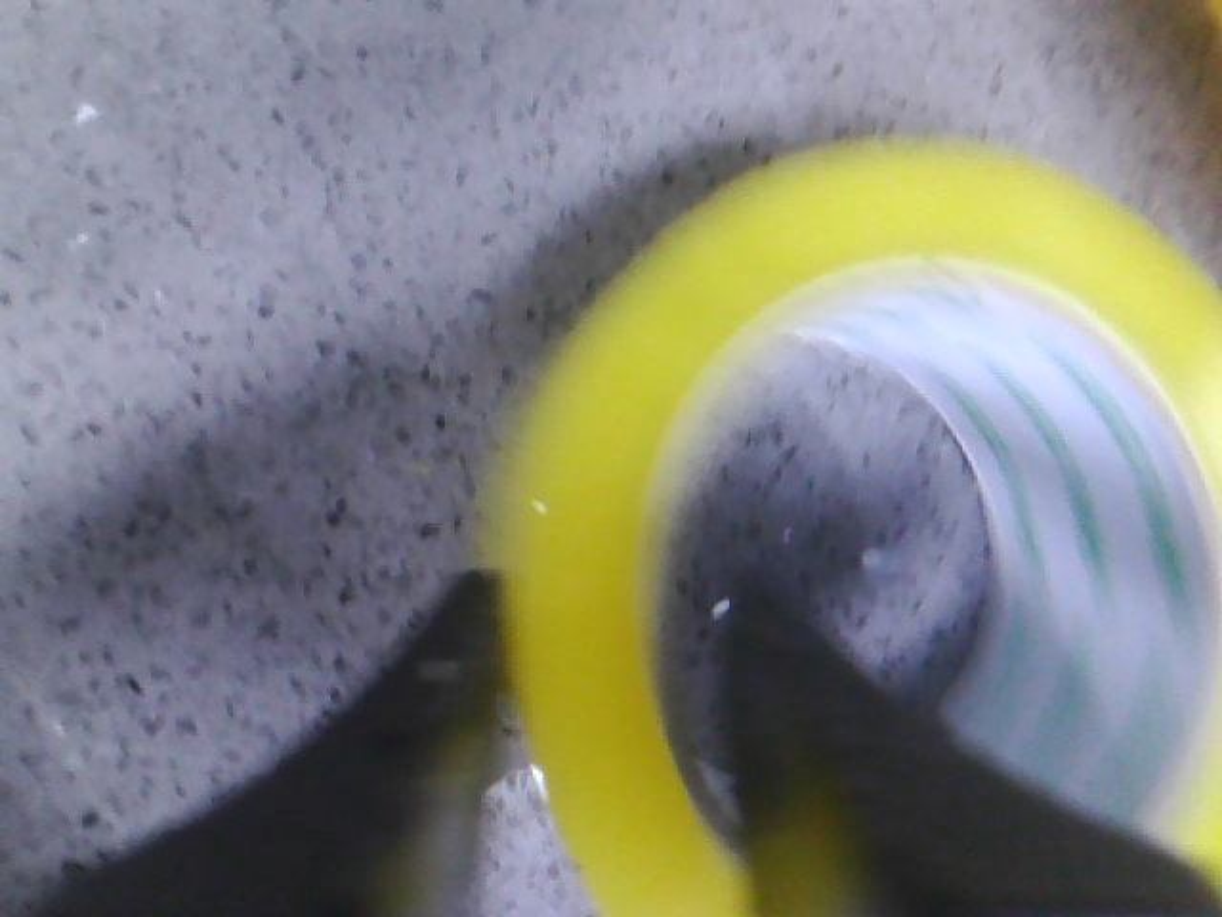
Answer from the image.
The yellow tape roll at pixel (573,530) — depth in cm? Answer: 10.4
